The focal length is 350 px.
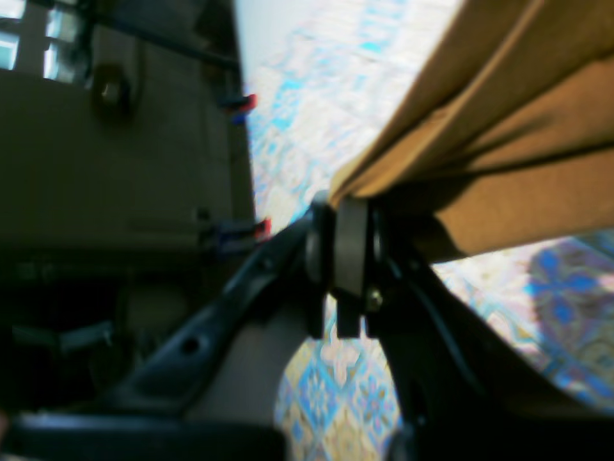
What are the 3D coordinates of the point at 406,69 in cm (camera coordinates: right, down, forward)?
(13.5, -21.7, 45.8)

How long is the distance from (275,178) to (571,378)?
58.0cm

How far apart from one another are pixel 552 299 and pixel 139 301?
2686mm

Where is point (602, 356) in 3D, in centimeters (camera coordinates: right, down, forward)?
(25.6, 10.9, 27.0)

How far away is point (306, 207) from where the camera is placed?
0.628 m

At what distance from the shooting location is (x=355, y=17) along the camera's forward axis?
0.549 meters

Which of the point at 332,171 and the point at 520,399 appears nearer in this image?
the point at 520,399

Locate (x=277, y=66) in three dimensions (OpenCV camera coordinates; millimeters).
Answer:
(-59, -344, 743)

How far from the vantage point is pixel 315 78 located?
628mm

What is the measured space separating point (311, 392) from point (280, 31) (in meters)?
0.703

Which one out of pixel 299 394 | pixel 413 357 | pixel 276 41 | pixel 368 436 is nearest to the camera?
pixel 413 357

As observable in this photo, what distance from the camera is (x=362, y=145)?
0.521 meters

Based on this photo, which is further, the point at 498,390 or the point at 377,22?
the point at 377,22

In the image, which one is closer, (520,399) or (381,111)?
(520,399)

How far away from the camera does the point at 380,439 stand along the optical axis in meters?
0.454

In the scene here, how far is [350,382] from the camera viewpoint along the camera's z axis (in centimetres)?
50.6

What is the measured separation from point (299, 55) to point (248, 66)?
0.738ft

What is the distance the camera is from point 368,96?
516 mm

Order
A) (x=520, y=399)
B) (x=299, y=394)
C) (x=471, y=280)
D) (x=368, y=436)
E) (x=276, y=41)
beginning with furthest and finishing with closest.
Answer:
(x=276, y=41)
(x=299, y=394)
(x=368, y=436)
(x=471, y=280)
(x=520, y=399)

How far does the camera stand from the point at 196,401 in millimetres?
55

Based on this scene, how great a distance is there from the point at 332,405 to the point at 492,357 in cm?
53.5

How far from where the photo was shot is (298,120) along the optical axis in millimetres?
664

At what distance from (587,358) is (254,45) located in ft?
2.819
